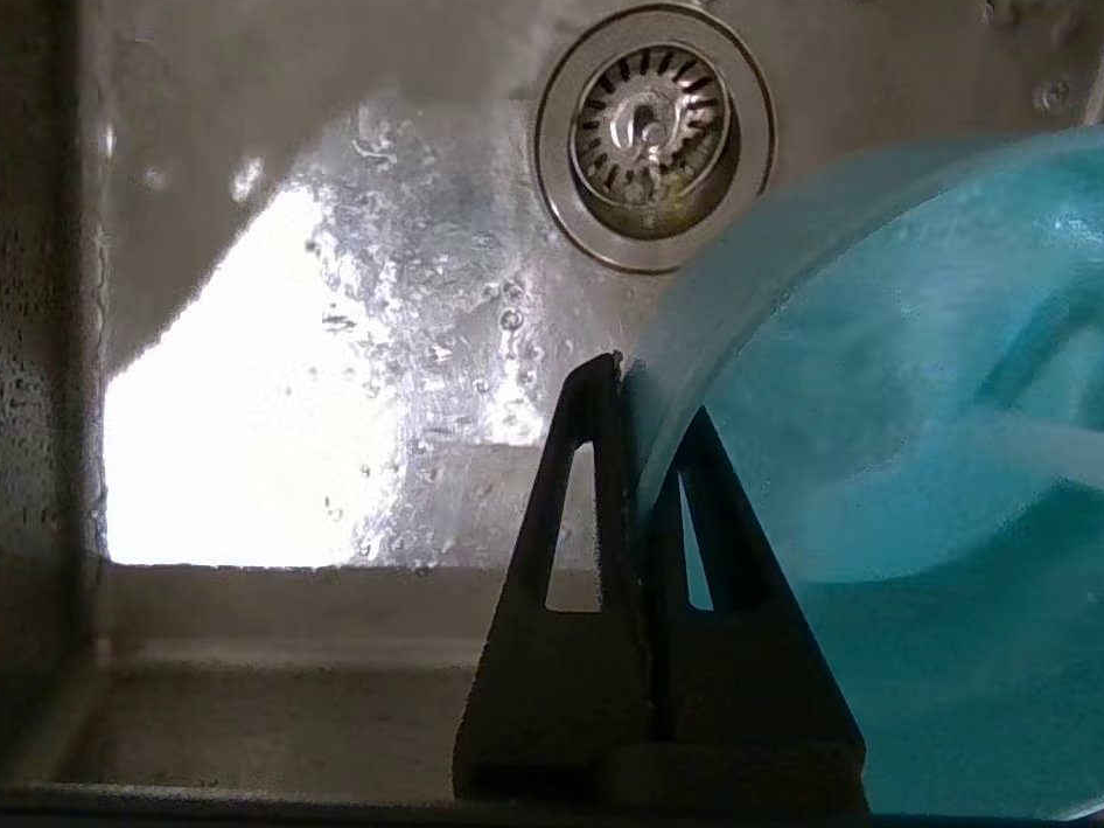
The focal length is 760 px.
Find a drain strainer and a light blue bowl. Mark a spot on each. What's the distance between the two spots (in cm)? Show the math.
Drain strainer: pixel (652, 117), depth ≈ 33.8 cm
Light blue bowl: pixel (1067, 259), depth ≈ 14.4 cm
Difference in the image plane ≈ 11.7 cm
Depth difference = 33.8 - 14.4 = 19.4 cm
Straight-line distance = √(difference in the image plane² + depth difference²) = √(11.7² + 19.4²) = 22.7 cm
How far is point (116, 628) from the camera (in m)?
0.335
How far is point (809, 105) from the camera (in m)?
0.352
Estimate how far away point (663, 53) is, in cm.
33.3
